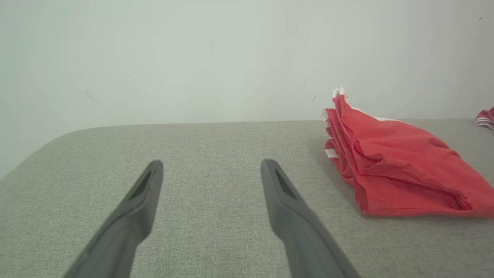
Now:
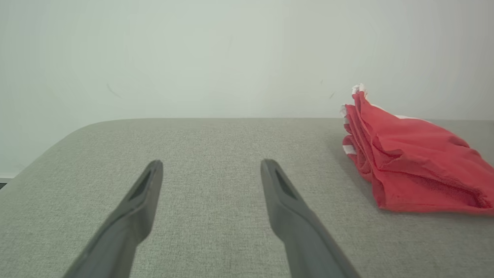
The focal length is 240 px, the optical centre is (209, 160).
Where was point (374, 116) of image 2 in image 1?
[354, 120]
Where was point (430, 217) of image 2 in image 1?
[412, 220]
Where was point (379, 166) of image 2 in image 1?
[360, 170]
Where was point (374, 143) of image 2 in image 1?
[355, 147]
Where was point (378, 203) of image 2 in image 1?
[361, 208]
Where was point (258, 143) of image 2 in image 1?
[240, 149]
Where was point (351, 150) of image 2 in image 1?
[333, 154]
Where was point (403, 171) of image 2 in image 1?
[384, 175]
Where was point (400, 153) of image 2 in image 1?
[380, 157]
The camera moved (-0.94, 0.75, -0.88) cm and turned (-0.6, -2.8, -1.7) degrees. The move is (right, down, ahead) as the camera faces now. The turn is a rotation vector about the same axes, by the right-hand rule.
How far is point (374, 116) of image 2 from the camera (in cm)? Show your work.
Match in image 1: (354, 120)
Lens distortion: small
Without the rotation = (354, 120) rotated by (0.6, 2.8, 1.7) degrees = (372, 121)
Parallax in y = 121 - 116 = 5 px, too small to triangulate
Depth by eye ≈ 30.7 cm
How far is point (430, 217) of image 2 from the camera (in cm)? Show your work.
Match in image 1: (412, 220)
Lens distortion: too large to triangulate
Depth by eye ≈ 23.8 cm
